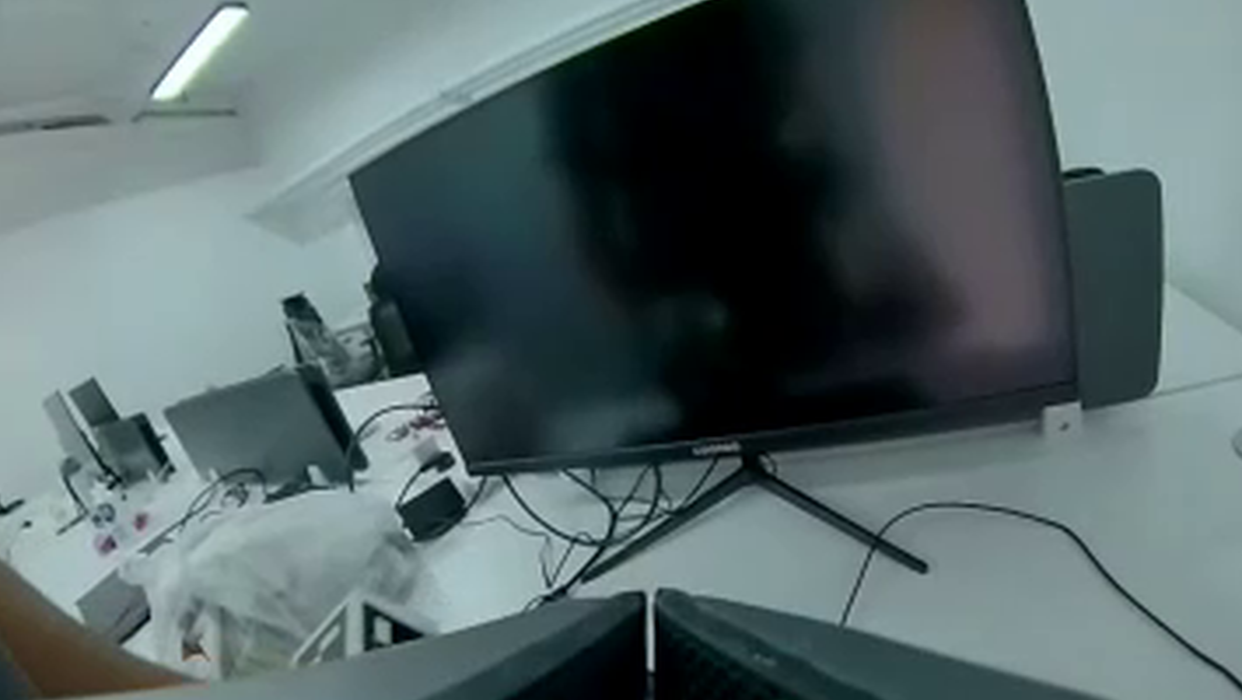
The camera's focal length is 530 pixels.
1. What's the actual width across the dark monitor near x=729, y=218?
354 mm.
2. Estimate how far from the lens the dark monitor near x=729, y=218 is.
395 mm.
